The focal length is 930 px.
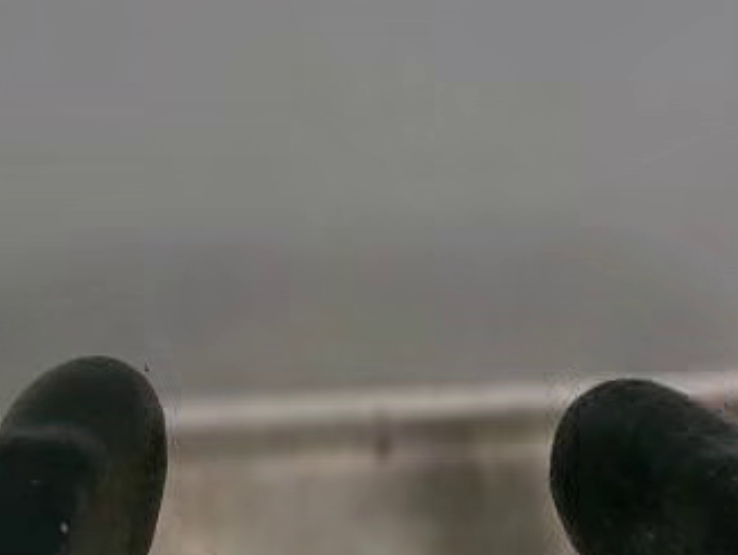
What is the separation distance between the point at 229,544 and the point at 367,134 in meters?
0.432

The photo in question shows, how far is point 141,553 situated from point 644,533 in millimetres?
50

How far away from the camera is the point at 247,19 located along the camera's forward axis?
275 mm

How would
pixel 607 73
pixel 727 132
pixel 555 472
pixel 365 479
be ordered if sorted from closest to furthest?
pixel 555 472 → pixel 607 73 → pixel 727 132 → pixel 365 479

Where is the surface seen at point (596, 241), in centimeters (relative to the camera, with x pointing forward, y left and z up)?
(44.3, -10.6, 1.6)

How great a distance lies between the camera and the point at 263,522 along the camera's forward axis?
68.4 centimetres

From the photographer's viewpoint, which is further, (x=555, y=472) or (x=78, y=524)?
(x=555, y=472)

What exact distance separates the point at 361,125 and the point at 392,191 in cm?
5.1

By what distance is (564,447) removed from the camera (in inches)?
4.08

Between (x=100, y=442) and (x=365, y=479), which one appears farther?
(x=365, y=479)

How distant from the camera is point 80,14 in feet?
0.870

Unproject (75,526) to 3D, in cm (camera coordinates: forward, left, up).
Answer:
(6.5, 2.1, -1.8)

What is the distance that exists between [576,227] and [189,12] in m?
0.221

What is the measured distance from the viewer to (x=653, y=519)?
0.274 ft

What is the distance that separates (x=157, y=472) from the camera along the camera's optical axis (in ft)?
0.327

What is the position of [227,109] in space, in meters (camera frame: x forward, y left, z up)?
(0.315, 0.048, 0.056)

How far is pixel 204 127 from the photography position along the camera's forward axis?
32.4 centimetres

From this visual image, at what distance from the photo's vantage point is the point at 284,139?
1.099ft

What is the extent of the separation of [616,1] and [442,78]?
5.8 cm

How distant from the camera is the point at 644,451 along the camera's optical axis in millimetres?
88

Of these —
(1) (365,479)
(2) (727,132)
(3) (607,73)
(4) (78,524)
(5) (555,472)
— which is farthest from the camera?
(1) (365,479)
